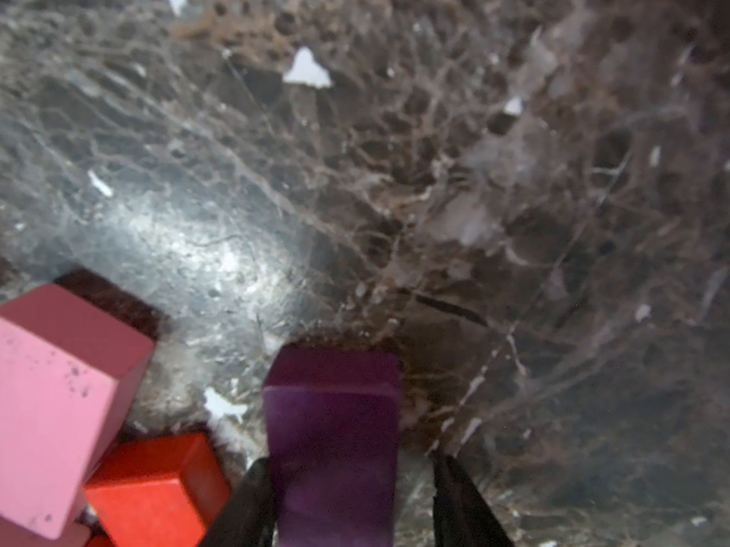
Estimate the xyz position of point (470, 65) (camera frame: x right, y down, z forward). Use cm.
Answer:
(1.9, -3.5, 6.7)

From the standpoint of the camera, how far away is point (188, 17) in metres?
0.066

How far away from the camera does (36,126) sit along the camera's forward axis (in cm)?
7.5

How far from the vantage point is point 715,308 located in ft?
0.266

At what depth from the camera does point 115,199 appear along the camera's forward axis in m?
0.080

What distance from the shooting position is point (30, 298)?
81mm

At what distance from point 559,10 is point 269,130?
0.055 metres

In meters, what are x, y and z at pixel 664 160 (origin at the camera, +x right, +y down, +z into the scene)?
(0.056, -0.020, 0.071)

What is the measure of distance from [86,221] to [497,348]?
0.322ft

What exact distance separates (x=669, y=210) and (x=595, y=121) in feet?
0.075

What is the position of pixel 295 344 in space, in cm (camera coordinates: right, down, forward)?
(-1.7, 1.6, 9.1)

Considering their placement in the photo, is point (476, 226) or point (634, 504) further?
point (634, 504)

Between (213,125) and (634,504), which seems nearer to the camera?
(213,125)

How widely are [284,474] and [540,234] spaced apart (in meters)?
0.074

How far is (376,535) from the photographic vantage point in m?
0.090

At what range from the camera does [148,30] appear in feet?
0.220

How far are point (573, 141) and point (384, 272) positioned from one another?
43 mm

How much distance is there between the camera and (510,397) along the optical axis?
92mm

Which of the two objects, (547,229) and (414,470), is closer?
(547,229)

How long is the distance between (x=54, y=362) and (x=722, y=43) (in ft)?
0.457

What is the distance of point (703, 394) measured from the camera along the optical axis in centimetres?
8.9
